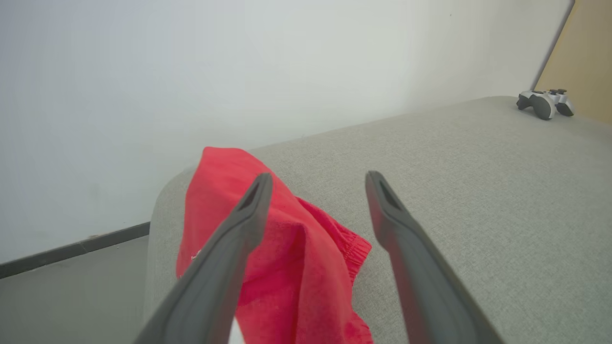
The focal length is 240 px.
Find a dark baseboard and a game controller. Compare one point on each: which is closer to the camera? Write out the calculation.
Dark baseboard: at (105, 240), depth ≈ 67.8 cm
Game controller: at (549, 102), depth ≈ 51.4 cm
Compare the depths: 51.4 < 67.8
Closer to the camera: game controller
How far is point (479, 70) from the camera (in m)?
0.903
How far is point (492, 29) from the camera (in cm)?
81.7
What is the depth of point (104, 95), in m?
0.495
